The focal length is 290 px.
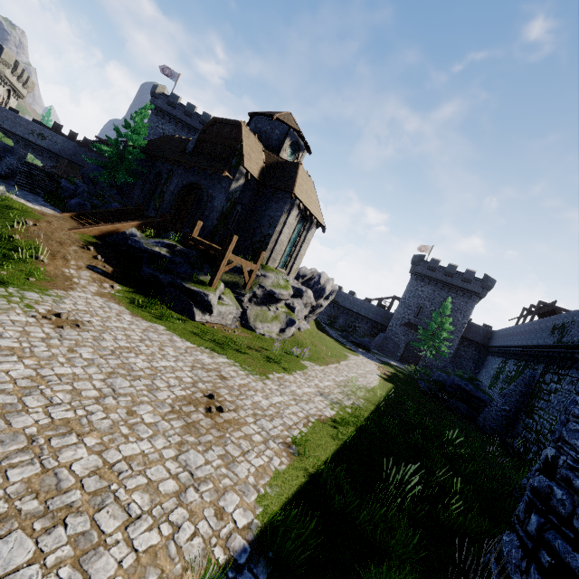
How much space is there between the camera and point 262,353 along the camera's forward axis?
1490 centimetres

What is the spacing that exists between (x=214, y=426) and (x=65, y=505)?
3.34m

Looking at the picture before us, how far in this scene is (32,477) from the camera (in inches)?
159

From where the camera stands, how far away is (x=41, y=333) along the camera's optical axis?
7578mm

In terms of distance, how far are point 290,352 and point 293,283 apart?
27.9 feet

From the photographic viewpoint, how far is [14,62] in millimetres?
39750

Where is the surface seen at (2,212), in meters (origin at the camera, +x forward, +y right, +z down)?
(13.48, -13.38, -3.60)

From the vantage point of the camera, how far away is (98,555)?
11.7ft

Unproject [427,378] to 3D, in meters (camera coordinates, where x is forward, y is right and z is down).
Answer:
(29.94, 14.27, 9.22)

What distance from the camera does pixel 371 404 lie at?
1490 cm

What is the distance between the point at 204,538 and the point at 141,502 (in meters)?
1.09

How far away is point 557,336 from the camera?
19609 mm

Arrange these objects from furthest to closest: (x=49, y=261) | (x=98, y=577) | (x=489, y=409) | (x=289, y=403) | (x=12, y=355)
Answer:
(x=489, y=409), (x=49, y=261), (x=289, y=403), (x=12, y=355), (x=98, y=577)

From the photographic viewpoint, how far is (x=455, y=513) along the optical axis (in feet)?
27.7

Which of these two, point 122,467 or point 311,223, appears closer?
point 122,467

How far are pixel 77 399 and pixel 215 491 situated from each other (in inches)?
131

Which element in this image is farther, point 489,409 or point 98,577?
point 489,409

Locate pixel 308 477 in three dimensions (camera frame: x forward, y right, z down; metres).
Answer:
(6.87, 0.44, 4.45)

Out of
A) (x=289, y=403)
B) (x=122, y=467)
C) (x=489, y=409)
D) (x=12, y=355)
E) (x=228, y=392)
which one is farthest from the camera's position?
(x=489, y=409)

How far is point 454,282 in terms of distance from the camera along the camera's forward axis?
145 ft

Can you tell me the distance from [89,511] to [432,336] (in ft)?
129

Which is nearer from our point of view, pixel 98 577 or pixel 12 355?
pixel 98 577

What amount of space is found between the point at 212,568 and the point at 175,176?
24.3 m
